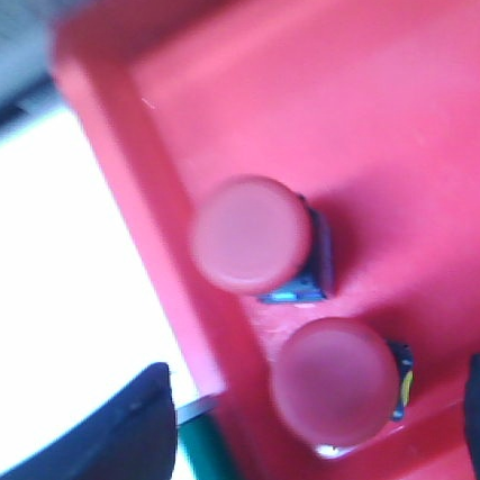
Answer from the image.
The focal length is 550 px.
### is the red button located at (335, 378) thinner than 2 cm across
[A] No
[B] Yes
A

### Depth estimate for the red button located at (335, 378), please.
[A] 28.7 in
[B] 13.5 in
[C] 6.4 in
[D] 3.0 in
C

